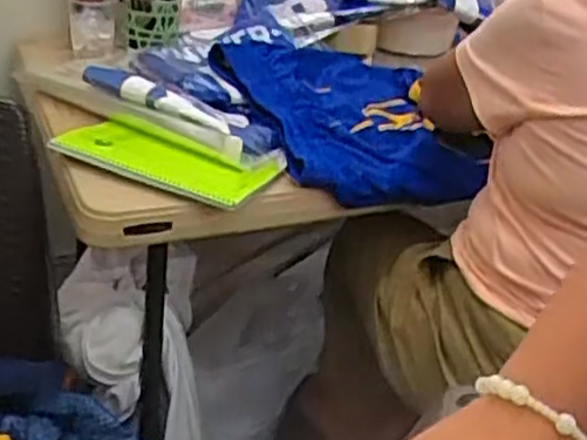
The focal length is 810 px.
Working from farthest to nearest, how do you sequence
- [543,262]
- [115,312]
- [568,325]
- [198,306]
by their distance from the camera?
[198,306] → [115,312] → [543,262] → [568,325]

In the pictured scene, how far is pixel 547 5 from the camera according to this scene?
77.0 cm

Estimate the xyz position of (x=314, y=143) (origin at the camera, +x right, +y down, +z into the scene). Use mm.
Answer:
(27, -96, 1019)

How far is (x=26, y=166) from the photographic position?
0.949 metres

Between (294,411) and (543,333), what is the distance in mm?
1206

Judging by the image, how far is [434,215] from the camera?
1051mm

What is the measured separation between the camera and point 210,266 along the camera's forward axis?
1611 mm

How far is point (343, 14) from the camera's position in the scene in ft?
4.346

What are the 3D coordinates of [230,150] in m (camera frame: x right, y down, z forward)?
(-0.076, -0.083, 0.965)

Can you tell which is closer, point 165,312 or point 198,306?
point 165,312

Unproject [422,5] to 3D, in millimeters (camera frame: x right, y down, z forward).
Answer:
(210, -350, 1310)

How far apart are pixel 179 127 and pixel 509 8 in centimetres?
41.3

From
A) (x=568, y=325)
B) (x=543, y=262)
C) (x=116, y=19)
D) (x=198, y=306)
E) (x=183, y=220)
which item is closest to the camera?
(x=568, y=325)

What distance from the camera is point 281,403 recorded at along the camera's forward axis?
58.11 inches

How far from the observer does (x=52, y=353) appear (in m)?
1.037

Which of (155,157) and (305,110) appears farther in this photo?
(305,110)

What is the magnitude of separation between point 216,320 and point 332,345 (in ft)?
1.227

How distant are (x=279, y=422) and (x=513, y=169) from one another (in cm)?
82.0

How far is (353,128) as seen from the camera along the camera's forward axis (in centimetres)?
103.9

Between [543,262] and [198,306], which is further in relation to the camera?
[198,306]

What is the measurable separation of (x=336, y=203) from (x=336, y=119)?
11.9 cm

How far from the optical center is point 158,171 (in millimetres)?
937

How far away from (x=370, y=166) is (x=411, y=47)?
466mm
